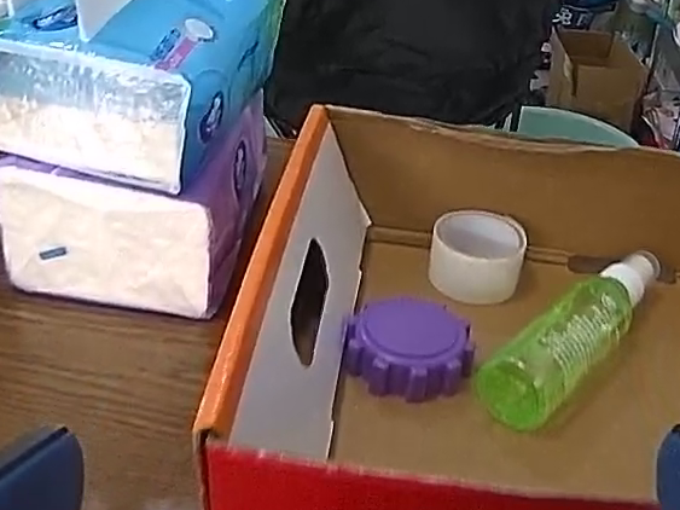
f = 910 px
**To drag the tape roll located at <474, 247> toward the centre of the photo, which way should it be pulled, right or left?
a) left
b) right**
a

**Is the x-value of the green bottle located at <547, 361> larger than that of the purple lid in the image?
a) no
b) yes**
b

**If the arm picks up the purple lid and sets it down on the green bottle located at <547, 361>, is its sideways motion in the image leftward?
a) no
b) yes**
a

**After exchanging the two side halves of this picture, would the right half contain the tape roll?
a) yes
b) no**
b

**If a scanner read this picture from top to bottom, which of the tape roll or the purple lid would get scanned last?
a) the tape roll
b) the purple lid**
b

